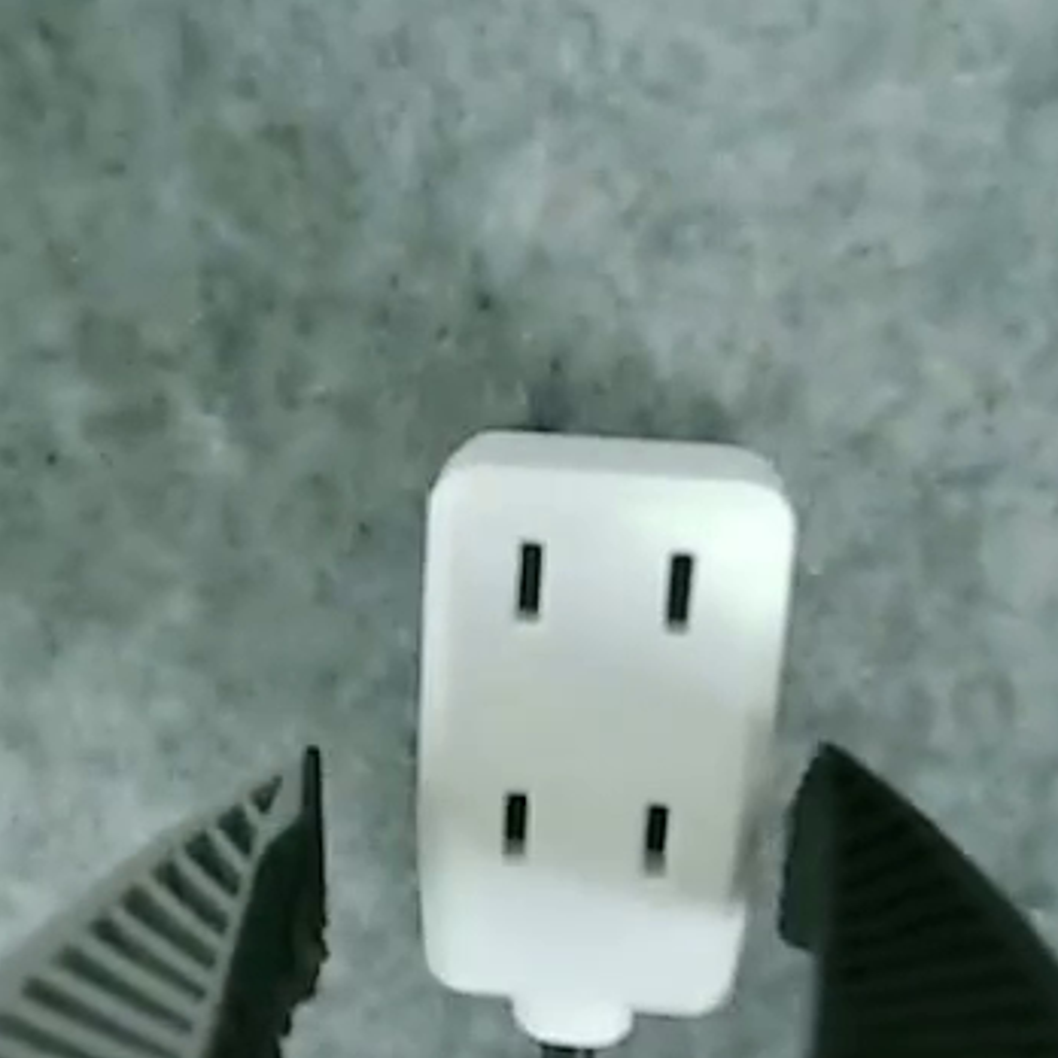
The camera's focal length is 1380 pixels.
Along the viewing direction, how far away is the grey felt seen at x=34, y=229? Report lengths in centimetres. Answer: 11.7 cm.
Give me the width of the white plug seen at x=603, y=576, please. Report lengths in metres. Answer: 0.030 m.
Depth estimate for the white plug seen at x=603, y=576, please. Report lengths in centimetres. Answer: 11.4 cm.
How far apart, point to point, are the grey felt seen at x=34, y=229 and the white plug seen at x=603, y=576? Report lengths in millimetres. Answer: 56 mm.
